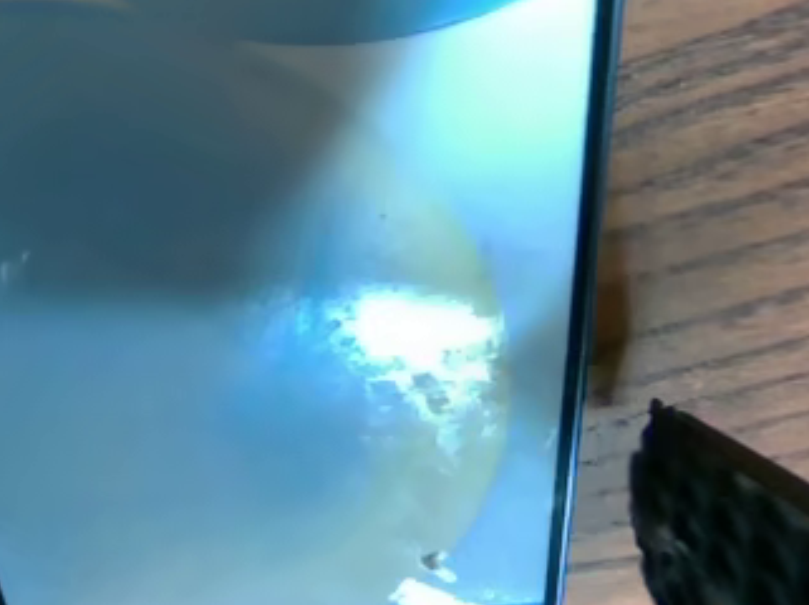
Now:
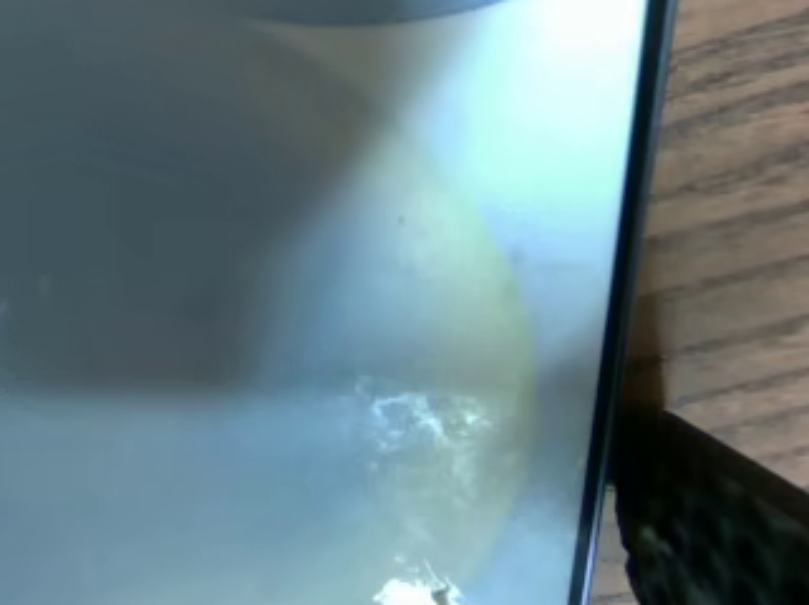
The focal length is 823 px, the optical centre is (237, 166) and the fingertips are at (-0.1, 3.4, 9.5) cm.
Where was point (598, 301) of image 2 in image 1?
[563, 287]
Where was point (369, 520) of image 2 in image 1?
[362, 492]
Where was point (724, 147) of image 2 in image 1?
[678, 146]
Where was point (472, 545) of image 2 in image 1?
[457, 513]
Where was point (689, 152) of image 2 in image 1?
[646, 151]
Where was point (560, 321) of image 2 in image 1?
[529, 305]
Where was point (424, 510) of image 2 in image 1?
[413, 480]
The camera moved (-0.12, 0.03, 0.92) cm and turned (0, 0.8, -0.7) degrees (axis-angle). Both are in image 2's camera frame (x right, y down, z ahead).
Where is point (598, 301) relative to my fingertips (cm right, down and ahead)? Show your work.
Match in image 1: (563, 287)
Lens distortion: small
With the camera's turn undone = (563, 287) rotated by (0, -0.8, 0.7) degrees = (548, 290)
Parallax in x = 548 − 598 = -50 px
Pixels from centre = 548 − 237 = 311 px
Depth = (focal length × move right − pixels from centre × move ahead) ÷ parallax = (823 × (-0.12) − 311 × 0.92) ÷ (-50) = (-98.76 − 286.12) ÷ (-50) = -384.88 ÷ (-50) = 7.7 cm
Right of the camera = (x − centre x) × depth ÷ focal length = (598 − 237) × 7.7 ÷ 823 = 3.4 cm
Down from the camera = (y − centre y) × depth ÷ focal length = (301 − 166) × 7.7 ÷ 823 = 1.3 cm
Offset = (right, down, depth) − fingertips = (3.4, 1.3, 7.7) − (-0.1, 3.4, 9.5) = (3.5, -2.1, -1.8) cm
Would closing now pinch that exact spot? no
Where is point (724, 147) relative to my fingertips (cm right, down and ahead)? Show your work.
Match in image 1: (678, 146)
Lens distortion: small
With the camera's turn undone = (678, 146) rotated by (0, -0.8, 0.7) degrees = (664, 151)
Parallax in x = 664 − 724 = -60 px
Pixels from centre = 664 − 237 = 427 px
Depth = (focal length × move right − pixels from centre × move ahead) ÷ parallax = (823 × (-0.12) − 427 × 0.92) ÷ (-60) = (-98.76 − 392.84) ÷ (-60) = -491.6 ÷ (-60) = 8.2 cm
Right of the camera = (x − centre x) × depth ÷ focal length = (724 − 237) × 8.2 ÷ 823 = 4.9 cm
Down from the camera = (y − centre y) × depth ÷ focal length = (147 − 166) × 8.2 ÷ 823 = -0.2 cm
Offset = (right, down, depth) − fingertips = (4.9, -0.2, 8.2) − (-0.1, 3.4, 9.5) = (5.0, -3.6, -1.3) cm
Would closing now pinch that exact spot? no
